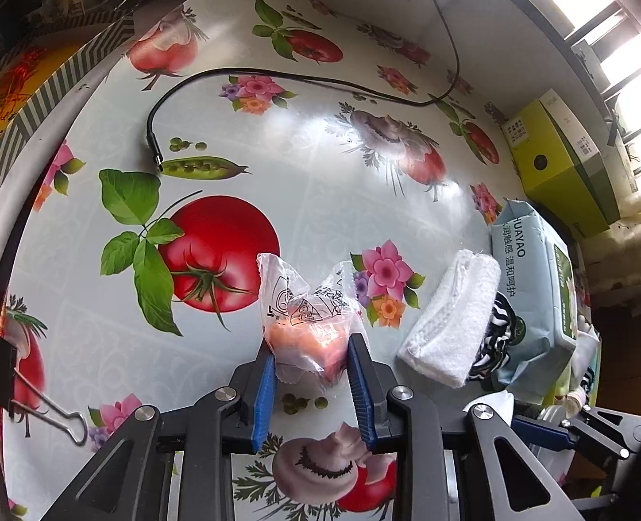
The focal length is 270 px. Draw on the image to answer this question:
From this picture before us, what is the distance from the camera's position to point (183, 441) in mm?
59

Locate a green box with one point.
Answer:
[565, 162]

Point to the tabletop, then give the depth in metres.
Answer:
(312, 188), 0.175 metres

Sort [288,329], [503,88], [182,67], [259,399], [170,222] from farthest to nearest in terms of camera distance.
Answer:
[503,88]
[182,67]
[170,222]
[288,329]
[259,399]

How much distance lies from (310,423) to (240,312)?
0.243 feet

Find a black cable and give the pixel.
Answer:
(267,71)

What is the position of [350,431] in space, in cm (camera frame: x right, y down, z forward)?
(1.9, 10.1, 13.8)

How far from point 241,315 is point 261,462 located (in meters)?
0.085

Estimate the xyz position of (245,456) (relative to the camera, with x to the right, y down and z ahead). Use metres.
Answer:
(-0.040, 0.106, 0.116)

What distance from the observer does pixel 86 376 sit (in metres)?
0.096

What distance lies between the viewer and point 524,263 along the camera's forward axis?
18.3 cm

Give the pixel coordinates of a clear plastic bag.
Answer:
(307, 325)

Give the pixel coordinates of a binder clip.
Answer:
(53,411)

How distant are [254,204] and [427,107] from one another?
0.249 m

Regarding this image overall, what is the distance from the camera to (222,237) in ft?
0.477

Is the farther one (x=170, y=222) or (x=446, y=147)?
(x=446, y=147)

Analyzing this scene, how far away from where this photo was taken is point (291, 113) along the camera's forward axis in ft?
0.617

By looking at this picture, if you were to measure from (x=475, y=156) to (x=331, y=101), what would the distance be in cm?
18.8

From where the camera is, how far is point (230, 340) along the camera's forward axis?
0.434 ft

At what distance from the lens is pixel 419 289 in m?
0.183

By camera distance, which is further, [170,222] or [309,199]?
[309,199]

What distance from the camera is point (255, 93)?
18.3 cm
